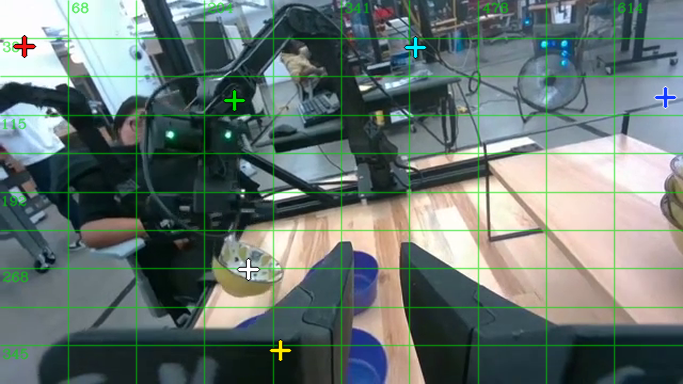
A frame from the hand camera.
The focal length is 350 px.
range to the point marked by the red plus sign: 3312 millimetres
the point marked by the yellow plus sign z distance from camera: 35 millimetres
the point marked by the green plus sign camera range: 510 millimetres
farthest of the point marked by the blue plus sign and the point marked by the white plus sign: The point marked by the blue plus sign
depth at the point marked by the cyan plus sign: 1534 millimetres
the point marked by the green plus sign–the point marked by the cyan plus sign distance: 1247 millimetres
